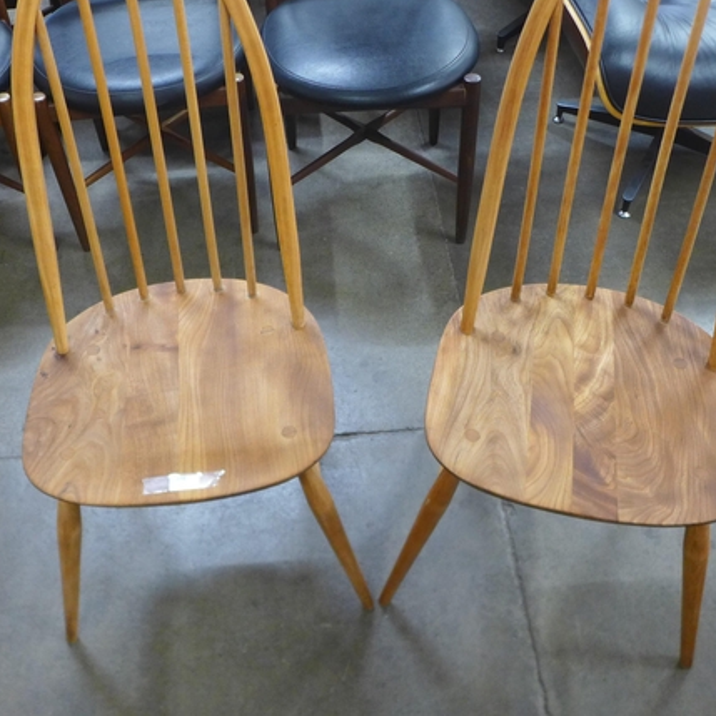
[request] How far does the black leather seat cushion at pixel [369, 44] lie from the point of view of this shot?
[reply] Approx. 89.6 inches
